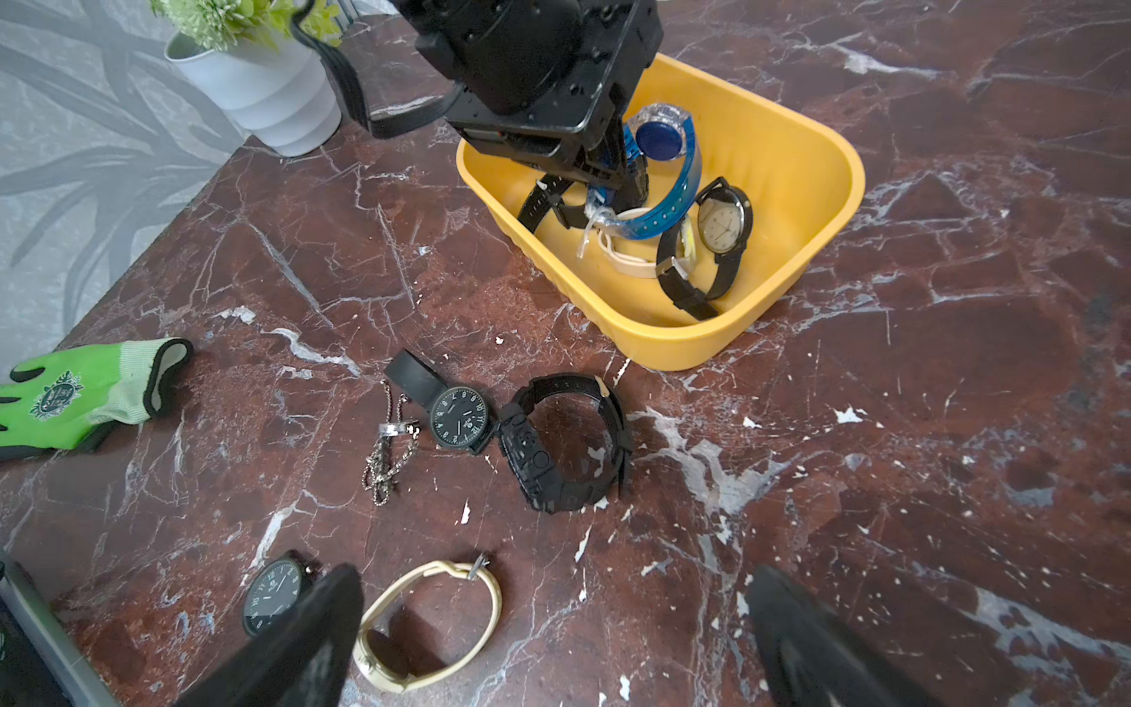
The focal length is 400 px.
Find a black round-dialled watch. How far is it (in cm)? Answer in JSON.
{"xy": [280, 582], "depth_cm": 24.4}
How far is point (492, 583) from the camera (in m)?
0.211
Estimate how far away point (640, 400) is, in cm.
25.1
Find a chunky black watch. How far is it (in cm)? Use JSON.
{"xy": [551, 494], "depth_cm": 19.7}
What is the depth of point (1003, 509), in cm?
18.7
